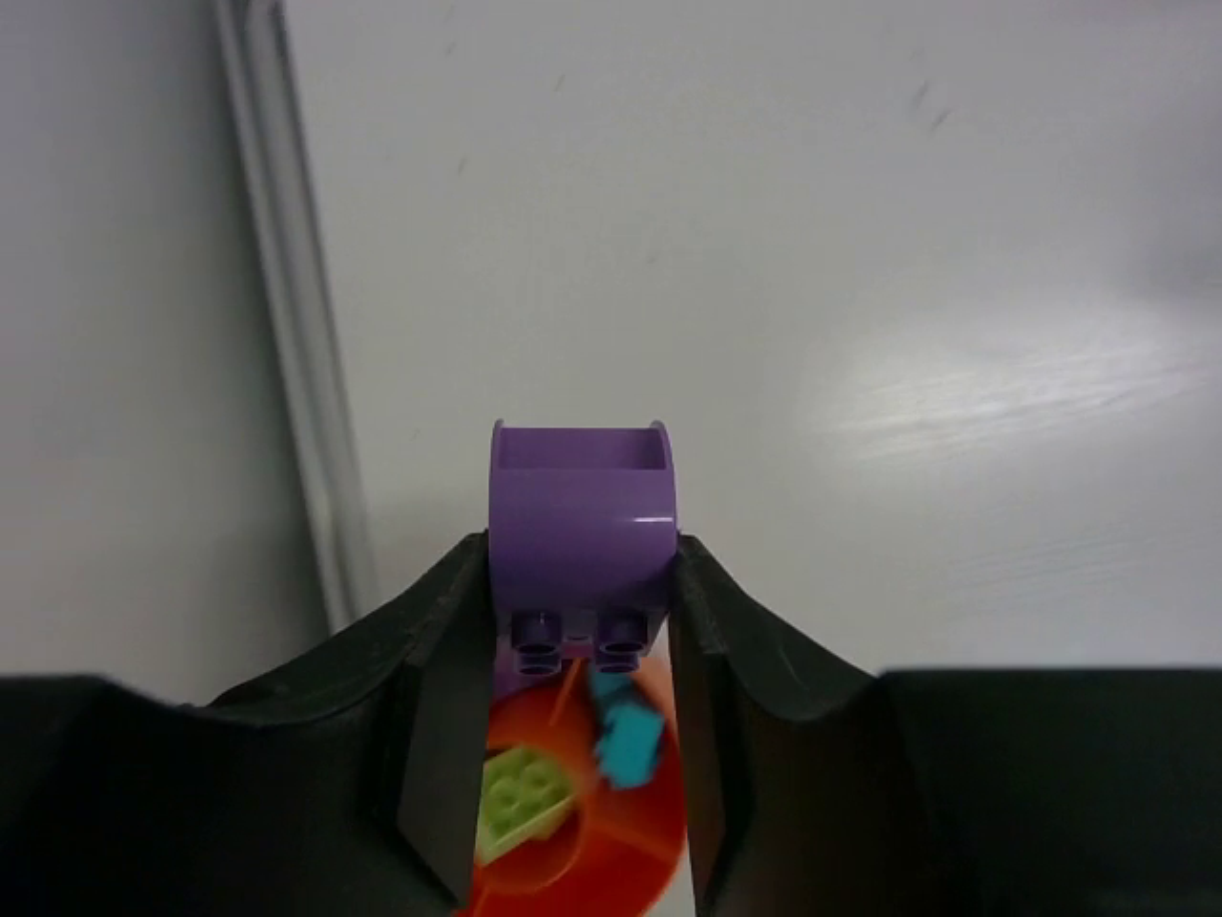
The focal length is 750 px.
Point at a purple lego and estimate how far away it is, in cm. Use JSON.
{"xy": [583, 526], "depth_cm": 13.0}
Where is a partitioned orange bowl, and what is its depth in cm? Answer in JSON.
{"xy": [608, 864], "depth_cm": 33.2}
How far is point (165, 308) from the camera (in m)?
0.450
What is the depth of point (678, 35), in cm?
41.5
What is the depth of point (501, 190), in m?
0.426
